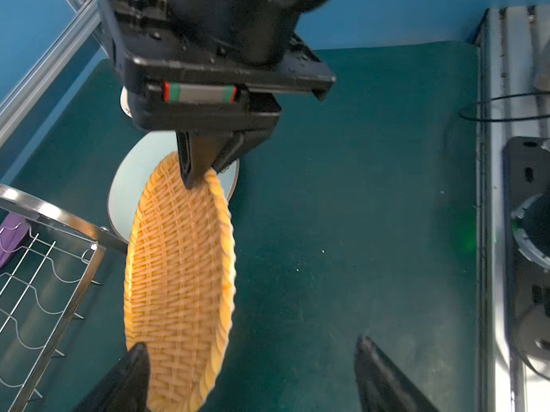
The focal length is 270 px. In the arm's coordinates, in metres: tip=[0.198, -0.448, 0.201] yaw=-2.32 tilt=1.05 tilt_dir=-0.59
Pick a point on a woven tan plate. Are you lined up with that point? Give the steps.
Woven tan plate: at (180, 272)
Going straight down, the gripper lands at: (303, 367)
Offset right in the picture ≈ -0.074 m
Offset up in the picture ≈ 0.056 m
Picture right, in the arm's axes = (cos(yaw), sin(yaw)) = (cos(-2.32), sin(-2.32)) = (-0.681, -0.732)
Picture up, in the arm's axes = (-sin(yaw), cos(yaw)) = (0.732, -0.681)
Move = offset right · picture right + offset up · picture up = -0.074 · (-0.681, -0.732) + 0.056 · (0.732, -0.681) = (0.091, 0.016) m
Target = tip + move = (0.198, -0.448) + (0.091, 0.016) = (0.289, -0.432) m
Length of the move = √(0.091² + 0.016²) = 0.092 m
Lined up (within 0.02 m)? 0.092 ≥ 0.02, so no
